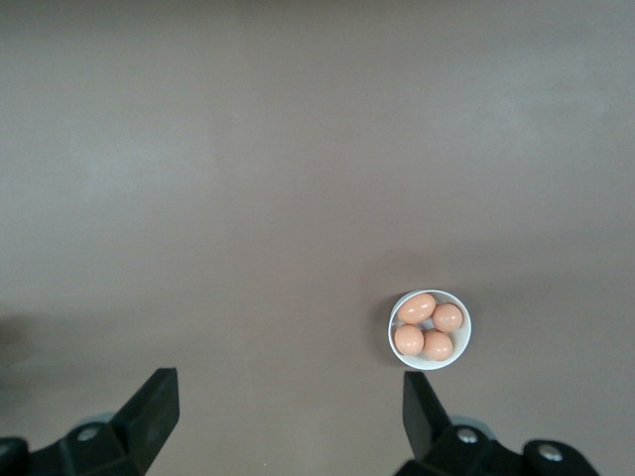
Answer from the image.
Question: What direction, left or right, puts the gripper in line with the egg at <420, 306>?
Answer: Right, as far as I can tell.

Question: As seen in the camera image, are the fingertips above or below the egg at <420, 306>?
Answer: In the camera image, the fingertips are below the egg at <420, 306>.

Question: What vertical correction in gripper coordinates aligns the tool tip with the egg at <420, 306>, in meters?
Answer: Move the gripper 0.079 m down.

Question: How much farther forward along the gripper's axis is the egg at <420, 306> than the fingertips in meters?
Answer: Looks like 0.372 m.

